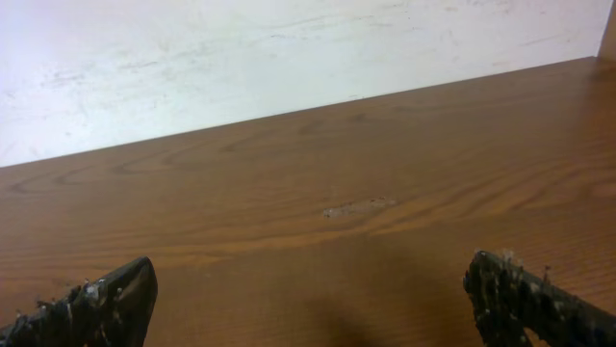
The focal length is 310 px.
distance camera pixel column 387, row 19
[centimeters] The camera is 52.6 centimeters from pixel column 387, row 19.
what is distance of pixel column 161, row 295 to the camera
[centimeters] Looks like 29.5 centimeters.
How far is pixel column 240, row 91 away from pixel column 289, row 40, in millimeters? Looks like 127 millimeters.
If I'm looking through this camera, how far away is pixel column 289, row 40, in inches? Maybe 21.1 inches.
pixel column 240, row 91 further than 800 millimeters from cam Nope.
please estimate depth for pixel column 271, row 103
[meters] The depth is 0.594 meters.
